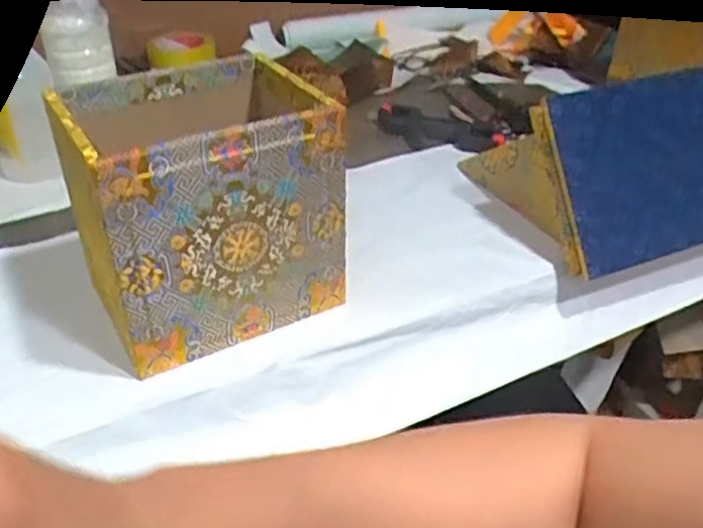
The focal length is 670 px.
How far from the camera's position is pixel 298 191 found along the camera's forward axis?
504mm

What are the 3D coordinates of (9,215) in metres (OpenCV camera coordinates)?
(-0.348, -0.049, 0.686)

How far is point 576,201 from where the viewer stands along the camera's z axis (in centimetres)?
62.4

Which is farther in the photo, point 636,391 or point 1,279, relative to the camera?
point 636,391

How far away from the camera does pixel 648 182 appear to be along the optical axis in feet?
2.144

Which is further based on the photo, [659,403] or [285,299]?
[659,403]

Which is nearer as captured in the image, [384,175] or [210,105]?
[210,105]

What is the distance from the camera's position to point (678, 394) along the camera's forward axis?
1487 mm

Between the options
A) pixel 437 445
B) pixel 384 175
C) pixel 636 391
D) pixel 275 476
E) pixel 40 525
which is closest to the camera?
pixel 40 525

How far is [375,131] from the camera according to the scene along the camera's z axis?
3.050 feet

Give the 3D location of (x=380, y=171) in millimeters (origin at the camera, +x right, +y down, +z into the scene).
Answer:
(32, -104, 753)

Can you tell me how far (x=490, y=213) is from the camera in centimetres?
76.4

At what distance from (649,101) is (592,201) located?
0.407 feet

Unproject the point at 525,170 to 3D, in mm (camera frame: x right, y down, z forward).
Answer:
(177, -96, 686)

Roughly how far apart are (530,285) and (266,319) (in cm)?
25.5

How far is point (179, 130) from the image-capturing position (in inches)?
22.67

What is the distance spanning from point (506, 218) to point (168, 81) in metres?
0.396

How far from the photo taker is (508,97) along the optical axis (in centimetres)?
97.0

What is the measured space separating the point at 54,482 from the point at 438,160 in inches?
25.80

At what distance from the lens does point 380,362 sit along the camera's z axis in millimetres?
594

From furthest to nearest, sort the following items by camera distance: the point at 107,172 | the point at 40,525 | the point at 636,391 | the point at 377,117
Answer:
the point at 636,391, the point at 377,117, the point at 107,172, the point at 40,525

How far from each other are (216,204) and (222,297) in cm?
8.0

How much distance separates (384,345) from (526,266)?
0.536 feet
